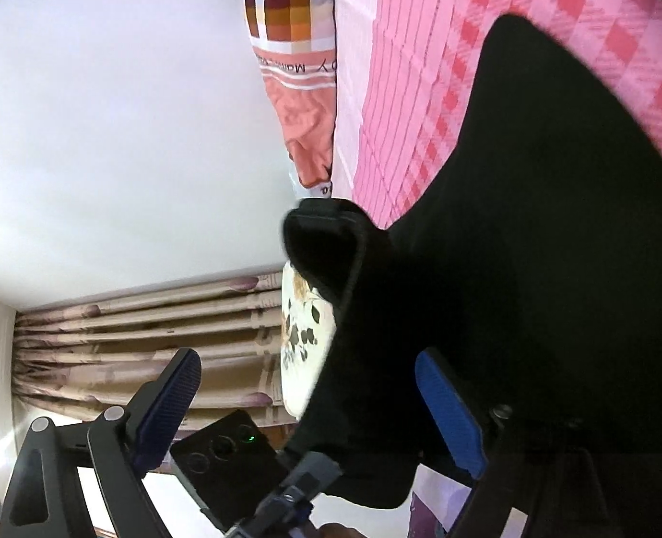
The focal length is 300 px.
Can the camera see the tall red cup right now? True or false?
False.

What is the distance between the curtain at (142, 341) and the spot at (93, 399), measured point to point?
0.451 meters.

